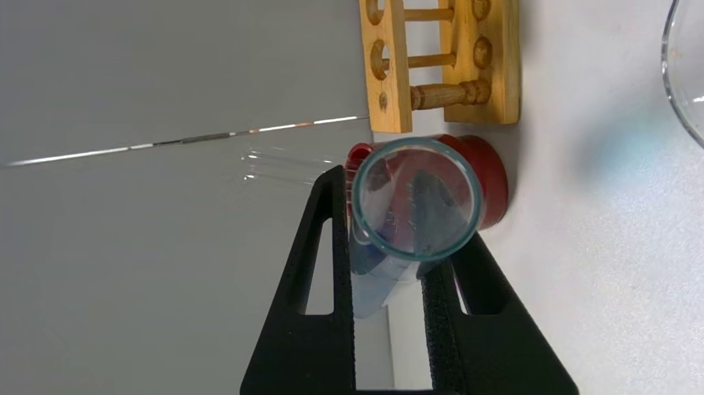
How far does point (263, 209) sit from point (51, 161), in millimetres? 193 millimetres
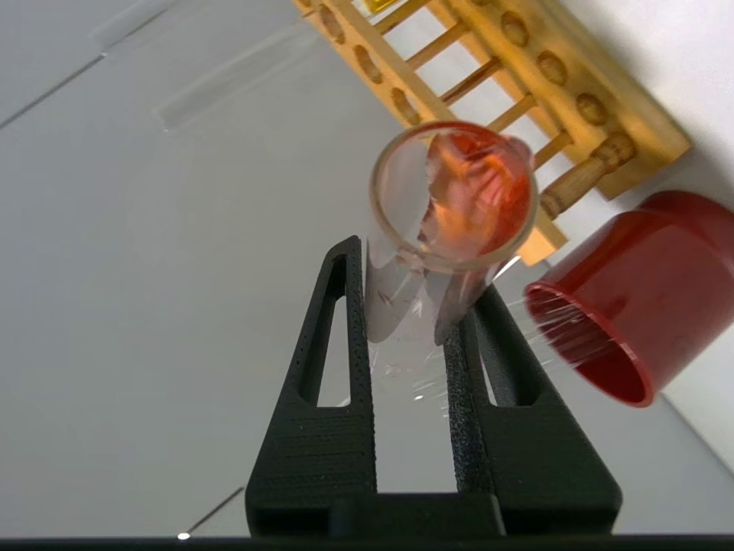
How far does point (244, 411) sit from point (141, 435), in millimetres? 88 millimetres
